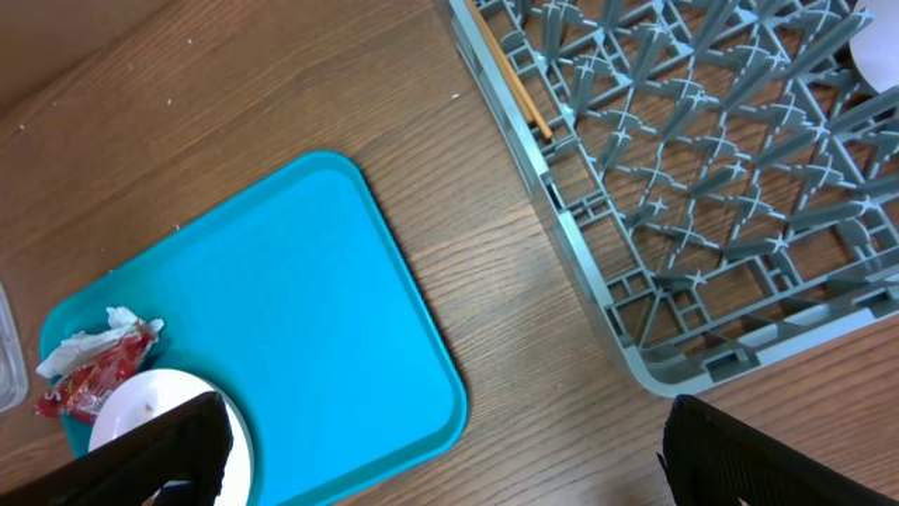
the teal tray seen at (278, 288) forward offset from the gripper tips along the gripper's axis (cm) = 32.3
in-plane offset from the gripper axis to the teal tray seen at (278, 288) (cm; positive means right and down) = [-16.8, 15.1]
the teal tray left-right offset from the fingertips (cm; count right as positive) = -16.8
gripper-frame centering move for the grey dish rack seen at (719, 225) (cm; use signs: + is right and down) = [22.0, 6.2]
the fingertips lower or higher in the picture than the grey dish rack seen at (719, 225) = lower
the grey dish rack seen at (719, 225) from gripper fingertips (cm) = 35.5
